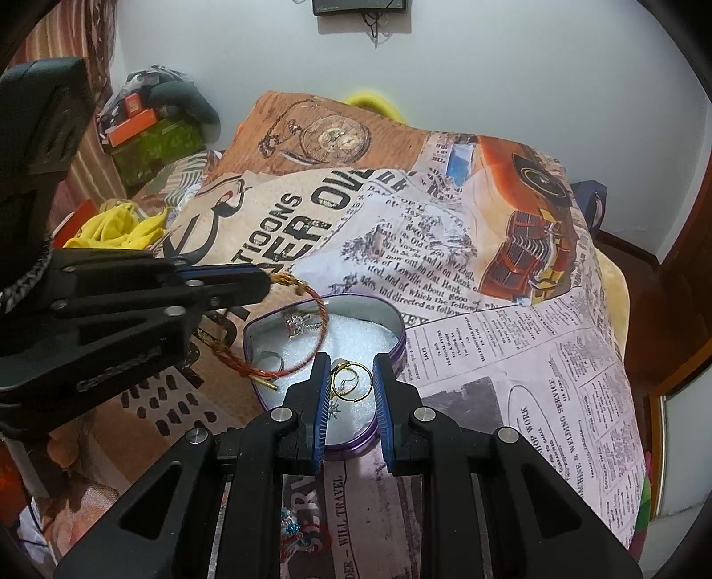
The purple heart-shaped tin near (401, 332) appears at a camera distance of 6.2 inches.
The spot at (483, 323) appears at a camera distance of 7.5 inches.
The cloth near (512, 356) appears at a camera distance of 6.5 inches.
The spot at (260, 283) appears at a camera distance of 5.4 inches.
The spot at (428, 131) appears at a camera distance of 25.0 inches.
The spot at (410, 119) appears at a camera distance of 41.9 inches.
